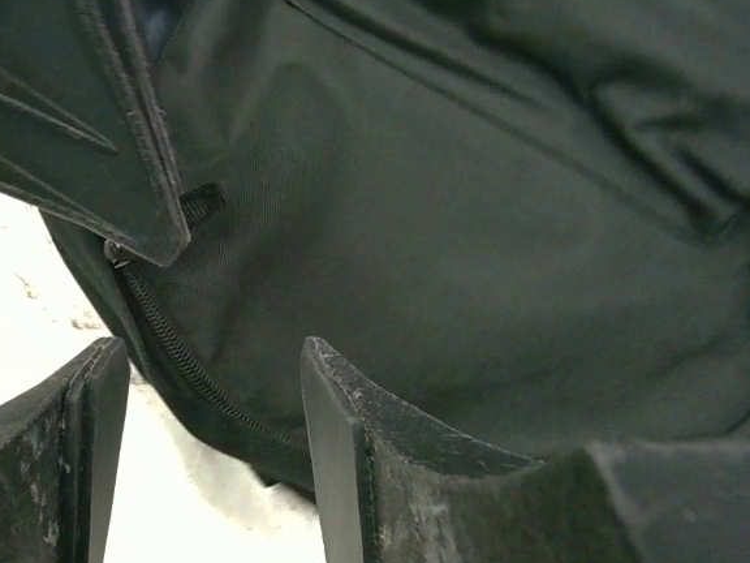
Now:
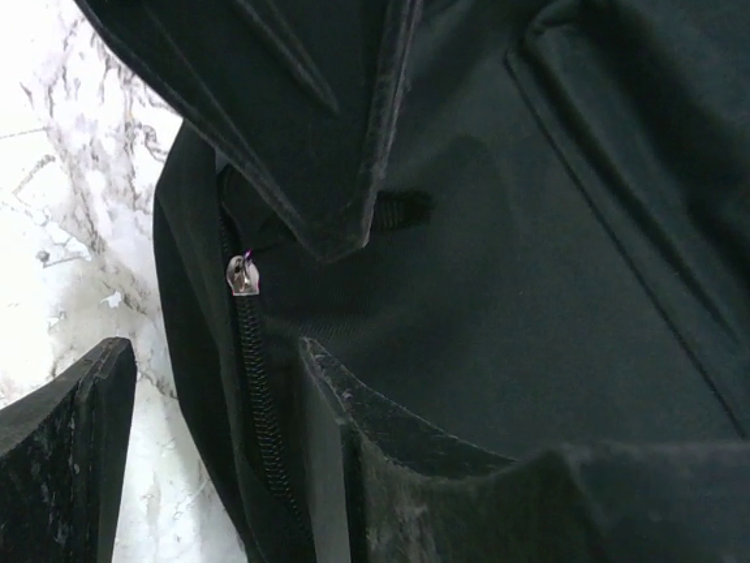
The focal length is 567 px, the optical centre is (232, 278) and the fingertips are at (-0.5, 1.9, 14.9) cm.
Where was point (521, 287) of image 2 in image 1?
[375, 153]
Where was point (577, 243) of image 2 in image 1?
[402, 101]
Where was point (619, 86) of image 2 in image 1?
out of view
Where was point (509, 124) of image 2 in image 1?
[313, 42]
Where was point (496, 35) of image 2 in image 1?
out of view
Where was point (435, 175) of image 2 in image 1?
[270, 104]
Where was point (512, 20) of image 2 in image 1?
out of view
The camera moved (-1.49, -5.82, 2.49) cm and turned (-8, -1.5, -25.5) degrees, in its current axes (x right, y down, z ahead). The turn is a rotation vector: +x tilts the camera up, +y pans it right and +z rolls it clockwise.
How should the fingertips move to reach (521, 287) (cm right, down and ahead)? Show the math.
In image 1: (375, 153)
Lens distortion: small
With the camera's turn undone = (375, 153) rotated by (8, 1.5, 25.5) degrees = (455, 150)
Disparity in y = 150 - 287 = -137 px
Pixels from centre = 150 - 278 = -128 px
Depth = (focal length * move down - pixels from centre * move ahead) / disparity = (567 * (-5.82) - (-128) * 2.49) / (-137) = (-3299.94 - (-318.72)) / (-137) = -2981.22 / (-137) = 21.8 cm
Right of the camera = (x - centre x) * depth / focal length = (521 - 232) * 21.8 / 567 = 11.1 cm
Down from the camera = (y - centre y) * depth / focal length = (287 - 278) * 21.8 / 567 = 0.3 cm
From the fingertips = (right, down, depth) - fingertips = (11.1, 0.3, 21.8) - (-0.5, 1.9, 14.9) = (11.6, -1.6, 6.9) cm
Between the fingers? no
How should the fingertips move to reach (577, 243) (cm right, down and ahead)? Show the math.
In image 1: (402, 101)
Lens distortion: small
With the camera's turn undone = (402, 101) rotated by (8, 1.5, 25.5) degrees = (507, 111)
Disparity in y = 111 - 243 = -132 px
Pixels from centre = 111 - 278 = -167 px
Depth = (focal length * move down - pixels from centre * move ahead) / disparity = (567 * (-5.82) - (-167) * 2.49) / (-132) = (-3299.94 - (-415.83)) / (-132) = -2884.11 / (-132) = 21.8 cm
Right of the camera = (x - centre x) * depth / focal length = (577 - 232) * 21.8 / 567 = 13.3 cm
Down from the camera = (y - centre y) * depth / focal length = (243 - 278) * 21.8 / 567 = -1.3 cm
From the fingertips = (right, down, depth) - fingertips = (13.3, -1.3, 21.8) - (-0.5, 1.9, 14.9) = (13.8, -3.2, 6.9) cm
Between the fingers? no
